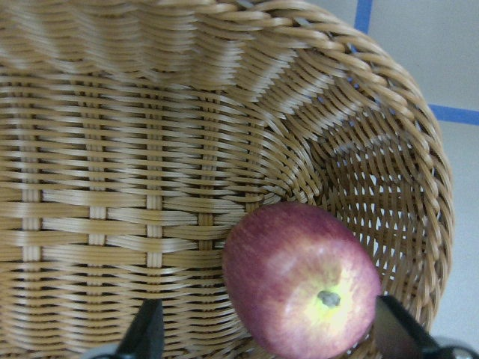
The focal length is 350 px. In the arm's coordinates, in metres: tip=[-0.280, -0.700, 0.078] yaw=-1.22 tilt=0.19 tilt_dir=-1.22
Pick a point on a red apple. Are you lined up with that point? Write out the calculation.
Red apple: at (301, 280)
Going straight down, the gripper lands at: (266, 304)
Offset right in the image ≈ 0.014 m
Offset up in the image ≈ 0.013 m
Image right, in the arm's axes = (cos(yaw), sin(yaw)) = (cos(-1.22), sin(-1.22)) = (0.344, -0.939)
Image up, in the arm's axes = (-sin(yaw), cos(yaw)) = (0.939, 0.344)
Move = offset right · image right + offset up · image up = 0.014 · (0.344, -0.939) + 0.013 · (0.939, 0.344) = (0.017, -0.009) m
Target = tip + move = (-0.280, -0.700) + (0.017, -0.009) = (-0.263, -0.709) m
Distance to move = √(0.017² + (-0.009)²) = 0.019 m
Lined up (within 0.02 m)? 0.019 < 0.02, so yes
